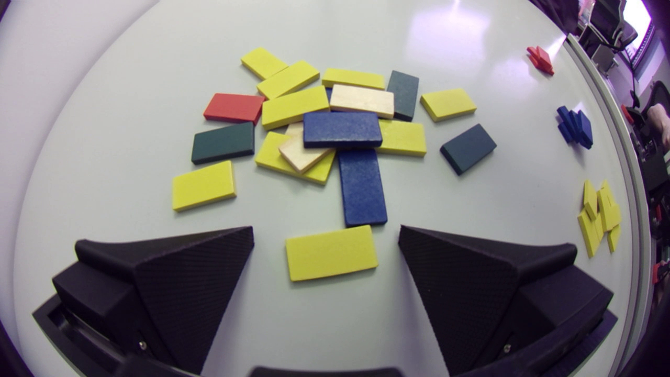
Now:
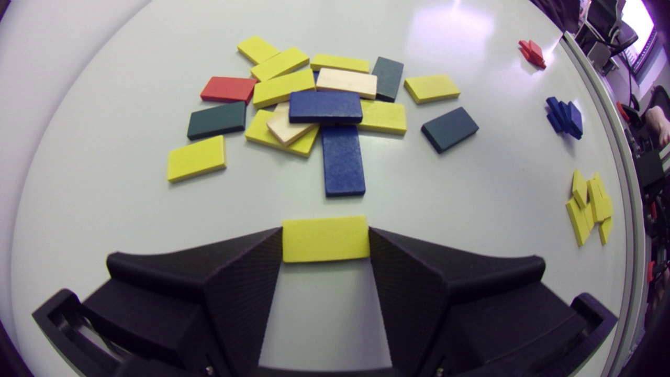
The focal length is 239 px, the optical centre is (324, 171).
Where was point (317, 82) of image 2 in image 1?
[331, 101]
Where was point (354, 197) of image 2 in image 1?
[375, 226]
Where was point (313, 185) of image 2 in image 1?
[331, 215]
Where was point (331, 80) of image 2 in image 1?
[346, 98]
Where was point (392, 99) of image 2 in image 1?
[410, 118]
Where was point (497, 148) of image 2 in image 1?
[513, 166]
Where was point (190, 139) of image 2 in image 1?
[195, 164]
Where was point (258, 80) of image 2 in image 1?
[266, 98]
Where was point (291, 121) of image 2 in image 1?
[306, 146]
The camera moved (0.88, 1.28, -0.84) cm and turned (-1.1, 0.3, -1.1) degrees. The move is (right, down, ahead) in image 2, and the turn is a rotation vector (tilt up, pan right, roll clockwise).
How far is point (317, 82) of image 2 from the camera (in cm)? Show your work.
Same point in image 1: (331, 101)
Lens distortion: small
With the camera's turn undone = (331, 101) rotated by (1.1, -0.3, 1.1) degrees = (331, 96)
Parallax in x = 331 − 317 = 14 px
Pixels from centre = 331 − 324 = 7 px
Depth = (focal length × move right − pixels from centre × move ahead) / parallax = (239 × 0.88 − 7 × (-0.84)) / 14 = (210.32 − (-5.88)) / 14 = 216.2 / 14 = 15.4 cm
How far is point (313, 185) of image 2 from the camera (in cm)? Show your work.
Same point in image 1: (331, 215)
Lens distortion: small
With the camera's turn undone = (331, 215) rotated by (1.1, -0.3, 1.1) degrees = (329, 210)
Parallax in y = 210 − 185 = 25 px
Pixels from centre = 210 − 171 = 39 px
Depth = (focal length × move down − pixels from centre × move ahead) / parallax = (239 × 1.28 − 39 × (-0.84)) / 25 = (305.92 − (-32.76)) / 25 = 338.68 / 25 = 13.5 cm
